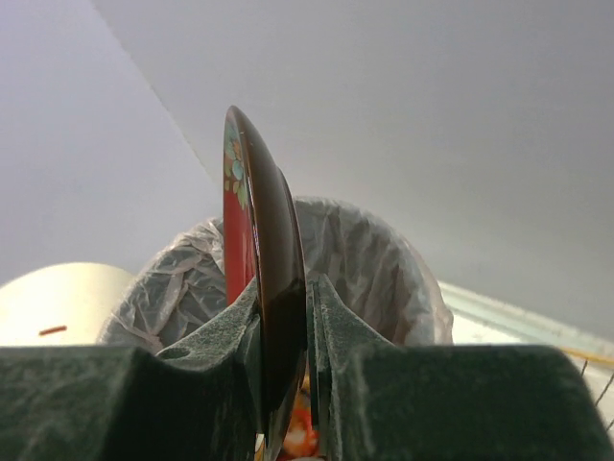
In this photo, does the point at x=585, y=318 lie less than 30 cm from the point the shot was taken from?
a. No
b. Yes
a. No

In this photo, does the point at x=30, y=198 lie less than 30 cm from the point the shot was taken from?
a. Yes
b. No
b. No

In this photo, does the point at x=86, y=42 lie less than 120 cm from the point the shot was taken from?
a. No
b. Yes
b. Yes

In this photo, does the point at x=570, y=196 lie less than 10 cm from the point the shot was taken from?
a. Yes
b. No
b. No

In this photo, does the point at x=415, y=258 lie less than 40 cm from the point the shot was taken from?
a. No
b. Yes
b. Yes

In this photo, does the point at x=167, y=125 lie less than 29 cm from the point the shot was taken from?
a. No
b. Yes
a. No

